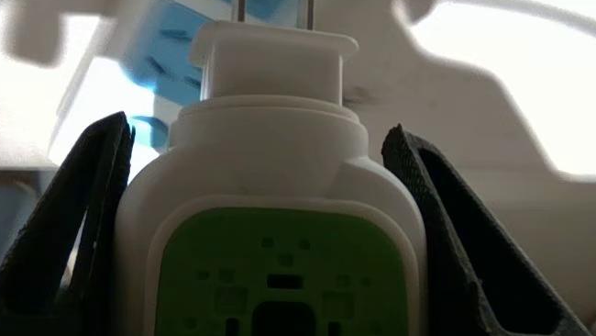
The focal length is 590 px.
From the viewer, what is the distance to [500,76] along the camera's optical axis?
0.25 meters

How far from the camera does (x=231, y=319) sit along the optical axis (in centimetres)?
7.6

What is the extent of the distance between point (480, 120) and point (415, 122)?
28 mm

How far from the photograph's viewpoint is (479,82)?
0.831ft

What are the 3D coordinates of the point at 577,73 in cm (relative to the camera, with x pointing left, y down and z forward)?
(-11.0, -3.8, 25.5)

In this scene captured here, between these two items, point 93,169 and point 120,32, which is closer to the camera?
point 93,169

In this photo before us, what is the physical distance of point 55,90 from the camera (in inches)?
9.31

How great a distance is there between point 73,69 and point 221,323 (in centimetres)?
18.5

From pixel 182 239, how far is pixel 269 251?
11 millimetres

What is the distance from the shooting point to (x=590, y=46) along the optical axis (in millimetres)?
247

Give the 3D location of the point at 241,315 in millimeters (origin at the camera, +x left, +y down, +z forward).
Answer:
(8, 19, 76)

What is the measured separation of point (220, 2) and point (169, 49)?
0.03 metres

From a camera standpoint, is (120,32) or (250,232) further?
(120,32)

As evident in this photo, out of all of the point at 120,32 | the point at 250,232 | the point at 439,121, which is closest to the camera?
the point at 250,232

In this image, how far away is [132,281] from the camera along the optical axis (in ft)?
0.25

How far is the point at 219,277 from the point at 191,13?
15.7 cm

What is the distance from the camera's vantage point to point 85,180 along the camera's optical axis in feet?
0.30

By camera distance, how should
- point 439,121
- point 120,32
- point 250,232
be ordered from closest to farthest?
1. point 250,232
2. point 120,32
3. point 439,121

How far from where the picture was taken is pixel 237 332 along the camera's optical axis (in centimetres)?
7.6

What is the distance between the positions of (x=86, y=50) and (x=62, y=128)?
0.04 m

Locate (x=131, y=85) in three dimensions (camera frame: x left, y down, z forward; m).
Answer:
(0.069, -0.034, 0.237)

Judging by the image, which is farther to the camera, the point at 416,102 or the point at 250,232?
the point at 416,102

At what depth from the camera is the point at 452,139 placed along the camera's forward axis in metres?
0.27
